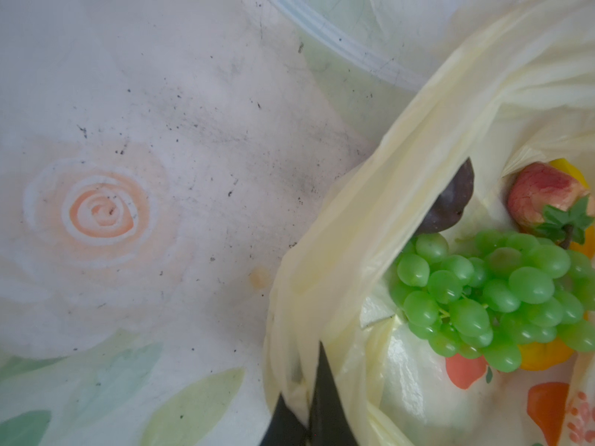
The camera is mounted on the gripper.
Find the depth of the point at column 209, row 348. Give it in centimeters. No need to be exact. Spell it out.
Fourteen centimetres.
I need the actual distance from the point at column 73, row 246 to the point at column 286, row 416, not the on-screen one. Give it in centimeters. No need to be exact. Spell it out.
Twelve centimetres.
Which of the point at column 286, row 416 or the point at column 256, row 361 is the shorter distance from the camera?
The point at column 286, row 416.
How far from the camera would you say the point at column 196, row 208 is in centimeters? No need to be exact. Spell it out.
Fourteen centimetres.
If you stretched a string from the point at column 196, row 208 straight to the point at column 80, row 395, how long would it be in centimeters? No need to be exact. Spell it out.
Nine centimetres.
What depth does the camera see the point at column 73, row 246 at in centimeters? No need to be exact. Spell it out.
Twelve centimetres.
